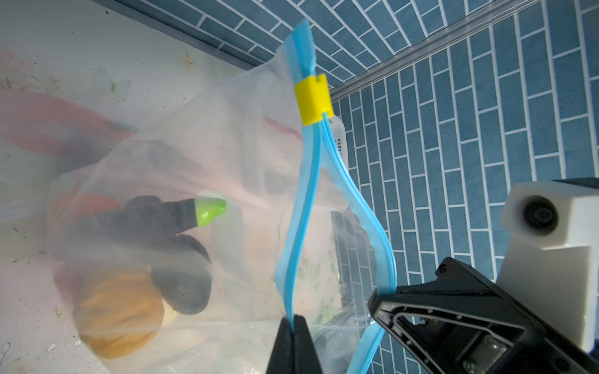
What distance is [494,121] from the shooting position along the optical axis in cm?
51.0

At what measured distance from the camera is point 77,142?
0.977ft

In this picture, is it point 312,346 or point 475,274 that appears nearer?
point 312,346

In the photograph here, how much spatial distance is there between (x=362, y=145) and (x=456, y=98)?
270 mm

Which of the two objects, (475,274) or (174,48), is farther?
(174,48)

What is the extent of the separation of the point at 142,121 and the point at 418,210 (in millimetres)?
716

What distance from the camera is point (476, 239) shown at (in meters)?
0.553

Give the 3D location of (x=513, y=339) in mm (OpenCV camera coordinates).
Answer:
(116, 65, 109)

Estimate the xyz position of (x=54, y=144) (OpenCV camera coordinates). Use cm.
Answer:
(-31.8, -7.6, 28.2)

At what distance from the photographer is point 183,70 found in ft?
1.360

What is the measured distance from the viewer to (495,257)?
53.0 cm

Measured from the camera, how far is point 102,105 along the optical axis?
1.053 ft

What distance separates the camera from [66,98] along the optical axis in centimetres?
29.4

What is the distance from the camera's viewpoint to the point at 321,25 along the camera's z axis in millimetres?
467

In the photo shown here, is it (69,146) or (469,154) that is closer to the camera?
(69,146)

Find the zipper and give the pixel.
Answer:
(303, 207)

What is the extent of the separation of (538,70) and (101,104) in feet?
2.771

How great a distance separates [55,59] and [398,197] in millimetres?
790

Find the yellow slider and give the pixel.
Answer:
(313,100)
